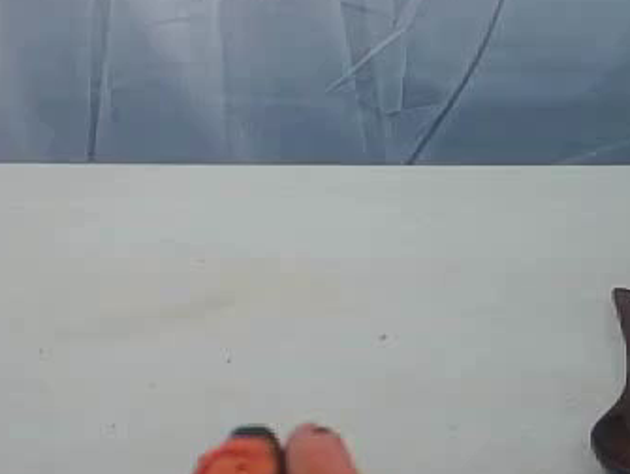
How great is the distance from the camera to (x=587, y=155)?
2.809 ft

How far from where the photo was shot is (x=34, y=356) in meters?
0.476

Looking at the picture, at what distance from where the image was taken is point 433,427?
1.413ft

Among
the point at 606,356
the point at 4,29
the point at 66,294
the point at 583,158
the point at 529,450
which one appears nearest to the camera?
the point at 529,450

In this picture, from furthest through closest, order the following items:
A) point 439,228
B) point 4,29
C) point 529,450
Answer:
point 4,29, point 439,228, point 529,450

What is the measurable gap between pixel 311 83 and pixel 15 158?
0.278m

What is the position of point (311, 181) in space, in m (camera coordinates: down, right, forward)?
(-0.041, -0.003, 0.680)

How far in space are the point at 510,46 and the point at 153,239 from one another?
387mm

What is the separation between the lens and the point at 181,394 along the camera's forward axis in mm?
449

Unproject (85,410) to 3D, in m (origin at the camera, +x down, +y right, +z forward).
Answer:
(0.083, -0.109, 0.436)

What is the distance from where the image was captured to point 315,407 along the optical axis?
1.453 ft

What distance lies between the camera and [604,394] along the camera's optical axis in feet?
1.497

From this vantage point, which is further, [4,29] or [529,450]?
[4,29]

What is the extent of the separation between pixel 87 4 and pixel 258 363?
43.9 centimetres

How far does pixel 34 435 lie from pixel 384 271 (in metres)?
0.231

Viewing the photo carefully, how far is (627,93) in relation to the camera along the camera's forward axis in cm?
82.6

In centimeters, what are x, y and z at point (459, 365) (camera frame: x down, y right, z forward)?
(6.6, 7.4, 47.5)

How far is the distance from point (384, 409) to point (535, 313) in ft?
0.413

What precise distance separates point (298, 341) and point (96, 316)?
0.374 ft

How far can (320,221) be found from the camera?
0.620 meters

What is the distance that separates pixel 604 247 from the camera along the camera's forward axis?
1.950ft

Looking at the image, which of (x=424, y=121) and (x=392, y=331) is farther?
(x=424, y=121)
